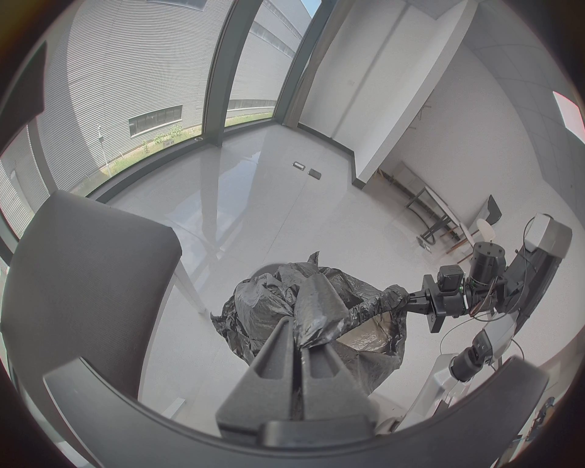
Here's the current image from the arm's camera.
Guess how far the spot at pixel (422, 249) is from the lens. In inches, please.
57.4 in
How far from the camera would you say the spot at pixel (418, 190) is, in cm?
220.1 cm
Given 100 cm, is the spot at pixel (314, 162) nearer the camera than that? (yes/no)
No
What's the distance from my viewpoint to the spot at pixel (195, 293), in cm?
33.6 cm
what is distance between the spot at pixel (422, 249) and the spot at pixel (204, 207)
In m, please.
2.072 m
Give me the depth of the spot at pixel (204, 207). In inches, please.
29.1 in
